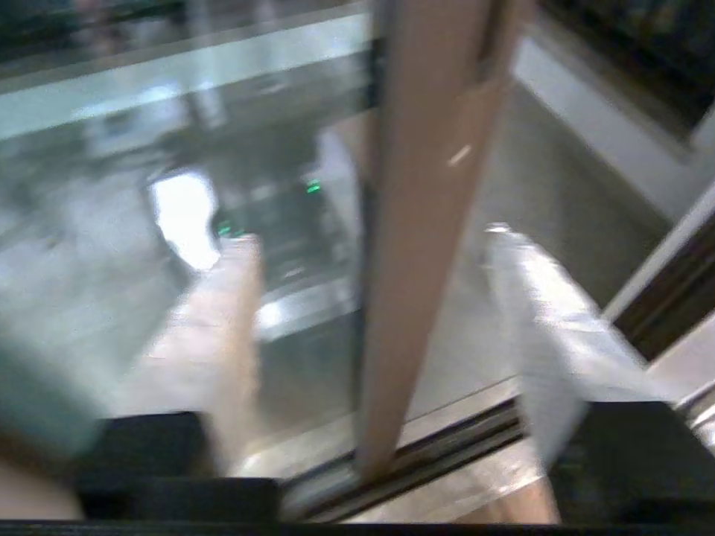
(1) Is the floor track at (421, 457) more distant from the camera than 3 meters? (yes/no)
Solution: no
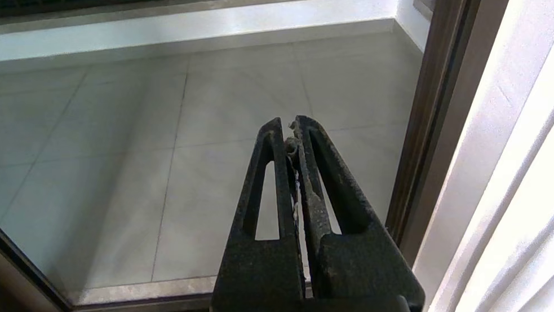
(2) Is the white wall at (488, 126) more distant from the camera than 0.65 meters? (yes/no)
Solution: no
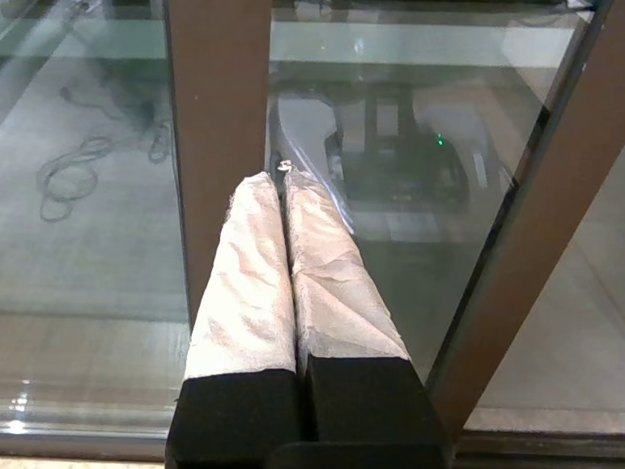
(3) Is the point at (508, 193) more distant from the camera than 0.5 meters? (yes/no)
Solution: yes
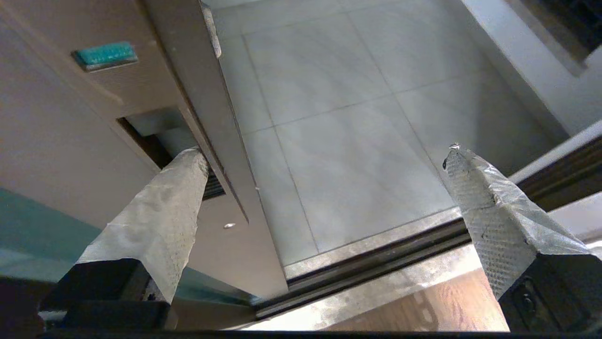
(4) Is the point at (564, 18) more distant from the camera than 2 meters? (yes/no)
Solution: no
